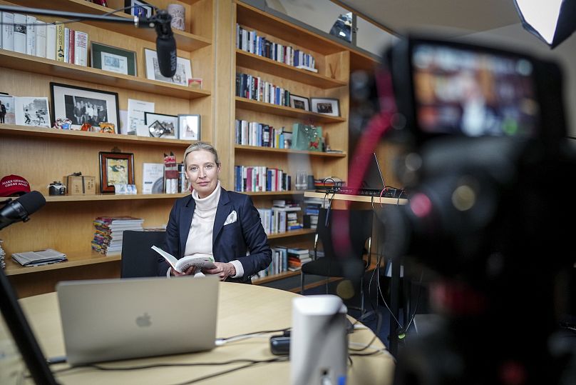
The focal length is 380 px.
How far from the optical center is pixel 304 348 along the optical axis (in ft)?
2.27

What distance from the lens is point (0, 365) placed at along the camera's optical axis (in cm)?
83

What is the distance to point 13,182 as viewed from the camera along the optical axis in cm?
212

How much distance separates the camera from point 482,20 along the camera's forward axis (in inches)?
160

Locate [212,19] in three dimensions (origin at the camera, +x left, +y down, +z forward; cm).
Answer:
(57, -132, 293)

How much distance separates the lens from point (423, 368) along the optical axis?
47cm

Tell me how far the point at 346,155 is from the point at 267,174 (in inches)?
40.9

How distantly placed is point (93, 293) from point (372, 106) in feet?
2.23

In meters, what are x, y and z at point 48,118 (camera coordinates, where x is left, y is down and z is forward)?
(1.47, -0.45, 2.35)

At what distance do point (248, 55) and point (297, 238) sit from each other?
1.93 metres

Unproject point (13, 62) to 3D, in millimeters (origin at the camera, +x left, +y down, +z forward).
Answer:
(1535, -726, 2148)

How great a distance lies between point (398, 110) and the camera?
430 millimetres

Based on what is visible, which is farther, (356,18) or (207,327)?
(356,18)

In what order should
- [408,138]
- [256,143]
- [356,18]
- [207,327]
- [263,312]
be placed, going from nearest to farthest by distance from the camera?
[408,138]
[207,327]
[263,312]
[256,143]
[356,18]

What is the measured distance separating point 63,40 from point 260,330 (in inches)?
86.4

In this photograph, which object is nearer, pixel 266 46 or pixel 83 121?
pixel 83 121

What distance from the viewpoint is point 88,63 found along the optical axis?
2.52m

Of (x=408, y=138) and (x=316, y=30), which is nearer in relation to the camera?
(x=408, y=138)

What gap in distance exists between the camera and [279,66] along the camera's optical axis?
3.52 m

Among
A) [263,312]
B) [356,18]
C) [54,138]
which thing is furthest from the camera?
[356,18]

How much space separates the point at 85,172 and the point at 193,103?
3.27 feet

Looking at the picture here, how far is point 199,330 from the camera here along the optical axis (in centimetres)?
92

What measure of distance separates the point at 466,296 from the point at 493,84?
0.25 m
